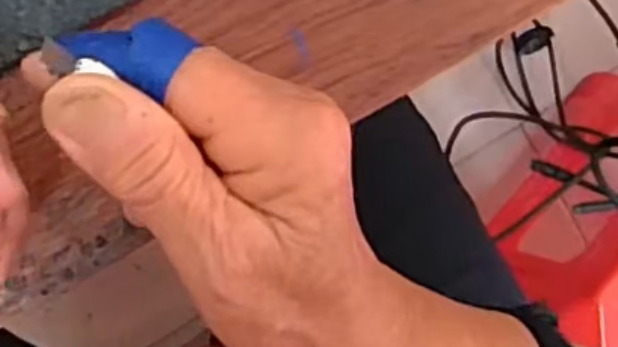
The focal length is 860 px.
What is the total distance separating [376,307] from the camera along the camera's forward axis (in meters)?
0.245

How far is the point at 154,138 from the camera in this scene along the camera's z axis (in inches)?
8.25

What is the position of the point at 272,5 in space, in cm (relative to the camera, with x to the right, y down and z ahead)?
(-1.4, -6.3, 32.3)

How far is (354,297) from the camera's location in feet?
0.770

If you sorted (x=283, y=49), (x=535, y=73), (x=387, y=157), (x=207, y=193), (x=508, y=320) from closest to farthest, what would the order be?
1. (x=207, y=193)
2. (x=508, y=320)
3. (x=283, y=49)
4. (x=387, y=157)
5. (x=535, y=73)

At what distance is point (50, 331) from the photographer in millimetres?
497

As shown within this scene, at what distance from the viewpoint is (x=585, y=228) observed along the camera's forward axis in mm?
671

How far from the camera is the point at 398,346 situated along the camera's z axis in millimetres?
253

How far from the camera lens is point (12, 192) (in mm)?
222

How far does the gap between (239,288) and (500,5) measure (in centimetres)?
17.9

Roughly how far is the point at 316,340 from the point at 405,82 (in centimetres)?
13.1

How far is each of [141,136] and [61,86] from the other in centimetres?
2.2

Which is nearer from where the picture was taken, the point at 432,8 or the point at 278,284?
the point at 278,284

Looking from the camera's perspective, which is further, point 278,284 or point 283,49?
point 283,49

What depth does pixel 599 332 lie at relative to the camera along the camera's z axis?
0.629m

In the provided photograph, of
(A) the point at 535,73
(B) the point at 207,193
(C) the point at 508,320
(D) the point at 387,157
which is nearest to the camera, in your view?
(B) the point at 207,193

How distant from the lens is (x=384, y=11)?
328mm

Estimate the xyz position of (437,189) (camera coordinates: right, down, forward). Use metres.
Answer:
(0.072, 0.009, 0.481)

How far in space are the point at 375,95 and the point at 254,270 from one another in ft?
0.429

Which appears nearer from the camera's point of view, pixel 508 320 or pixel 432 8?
pixel 508 320

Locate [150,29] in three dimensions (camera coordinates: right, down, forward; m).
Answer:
(-0.042, -0.038, 0.227)

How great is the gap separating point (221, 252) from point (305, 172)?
0.029 m
